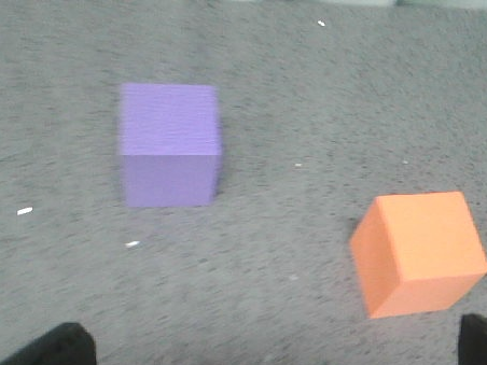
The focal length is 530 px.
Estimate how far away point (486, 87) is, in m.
0.502
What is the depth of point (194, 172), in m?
0.343
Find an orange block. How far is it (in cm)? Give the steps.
Location: (417, 248)
Opposite edges: (357, 266), (478, 235)
Apparent size = sqrt((478 - 357)^2 + (266 - 235)^2) = 125 px
Real size: about 8.1 cm
Depth = focal length * real size / apparent size = 530 * 8.1 / 125 = 34.3 cm
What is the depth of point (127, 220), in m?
0.364
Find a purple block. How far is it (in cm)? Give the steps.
Location: (170, 144)
Opposite edges: (170, 85), (170, 206)
Apparent size = 206 - 85 = 121 px
Real size: about 8.1 cm
Depth = focal length * real size / apparent size = 530 * 8.1 / 121 = 35.5 cm
